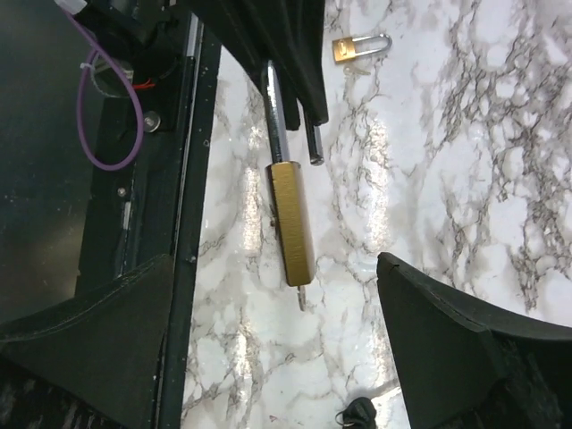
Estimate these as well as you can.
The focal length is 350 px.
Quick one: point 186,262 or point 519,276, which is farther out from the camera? point 186,262
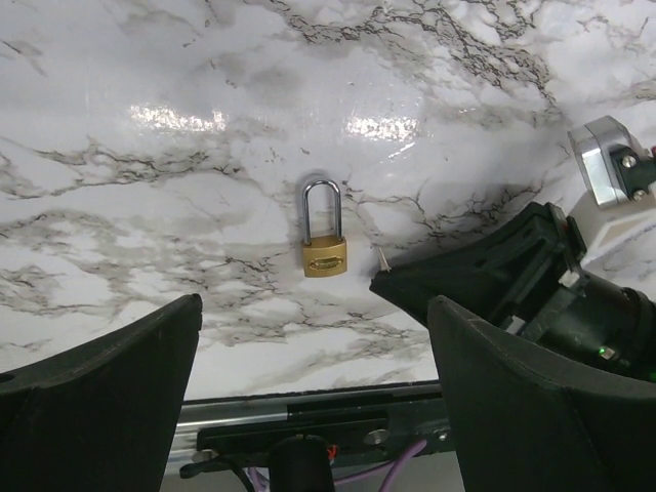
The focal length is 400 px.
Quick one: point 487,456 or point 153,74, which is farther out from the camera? point 153,74
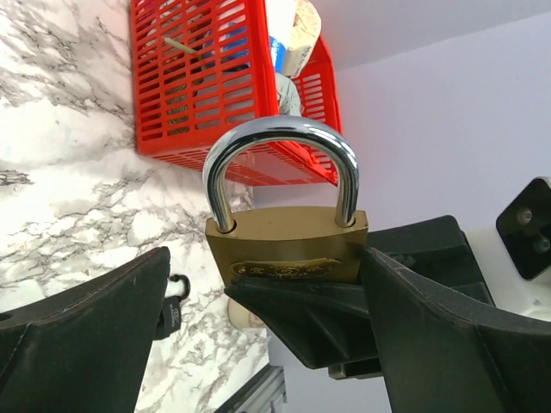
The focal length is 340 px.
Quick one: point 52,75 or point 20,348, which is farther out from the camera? point 52,75
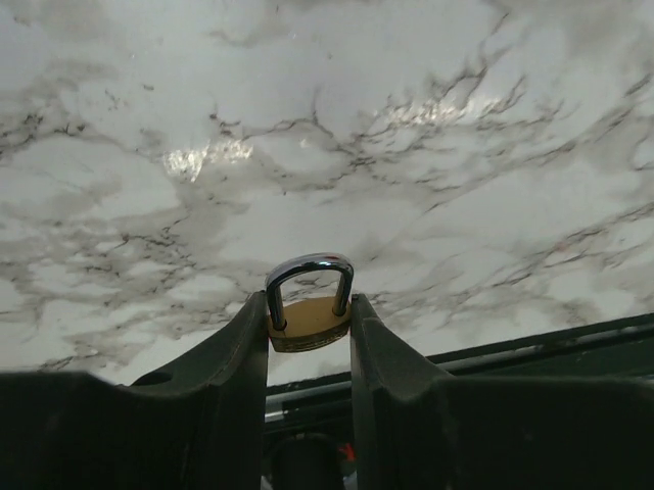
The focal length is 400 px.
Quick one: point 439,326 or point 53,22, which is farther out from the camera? point 439,326
